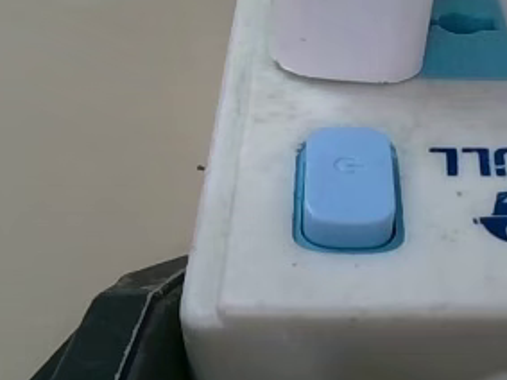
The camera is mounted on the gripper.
<question>open gripper how much for the pale blue switch?</question>
<answer>10 millimeters</answer>
<question>The power strip — depth?</question>
<answer>78 millimeters</answer>
